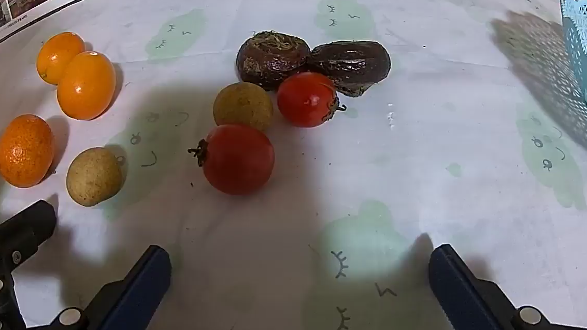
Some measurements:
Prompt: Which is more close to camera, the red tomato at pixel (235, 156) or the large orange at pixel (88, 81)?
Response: The red tomato

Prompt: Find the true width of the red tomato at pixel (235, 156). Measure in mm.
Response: Approximately 29 mm

